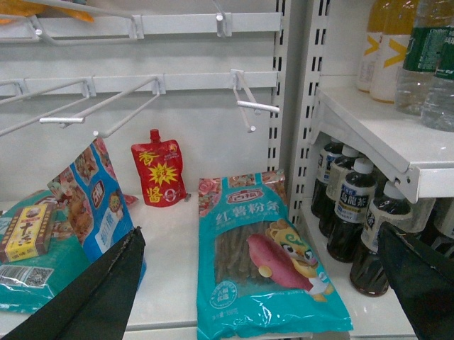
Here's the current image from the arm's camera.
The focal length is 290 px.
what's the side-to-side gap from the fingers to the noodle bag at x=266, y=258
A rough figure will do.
4 cm to the right.
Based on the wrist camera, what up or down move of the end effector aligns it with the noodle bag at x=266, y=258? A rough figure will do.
26 cm down.
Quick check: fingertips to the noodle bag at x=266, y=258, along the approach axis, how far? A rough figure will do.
Approximately 24 cm.
